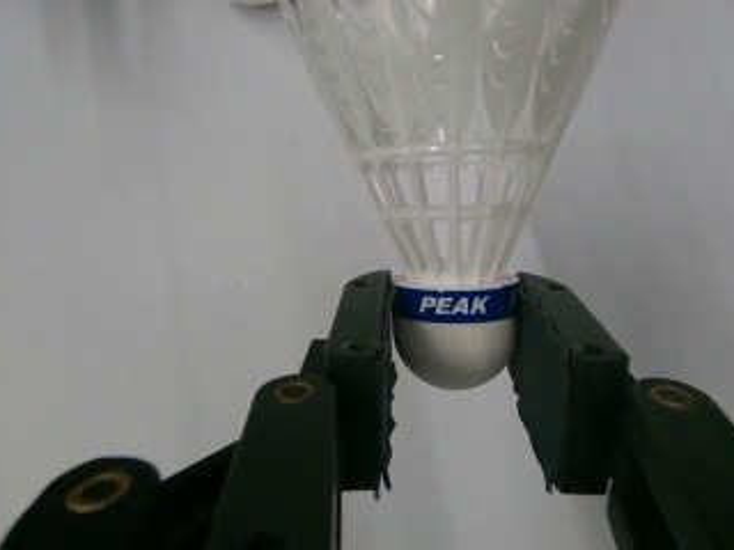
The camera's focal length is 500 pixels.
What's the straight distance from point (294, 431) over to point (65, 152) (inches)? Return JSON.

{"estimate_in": 10}

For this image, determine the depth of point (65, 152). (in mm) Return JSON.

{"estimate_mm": 263}

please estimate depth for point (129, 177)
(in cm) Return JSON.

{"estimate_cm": 25}

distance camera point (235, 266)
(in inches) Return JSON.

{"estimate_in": 9}

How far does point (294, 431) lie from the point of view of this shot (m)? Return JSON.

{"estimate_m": 0.06}

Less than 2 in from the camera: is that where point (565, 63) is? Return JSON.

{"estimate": false}

